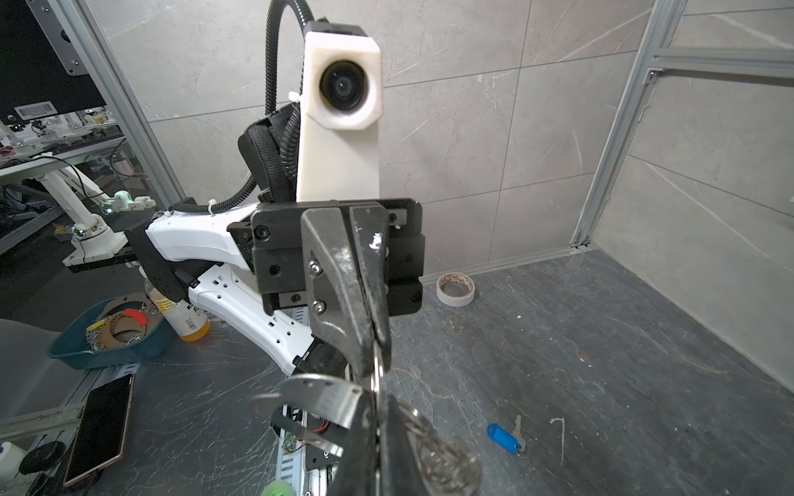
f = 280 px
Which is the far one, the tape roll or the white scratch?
The tape roll
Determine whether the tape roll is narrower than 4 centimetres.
No
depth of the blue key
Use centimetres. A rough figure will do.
44 centimetres
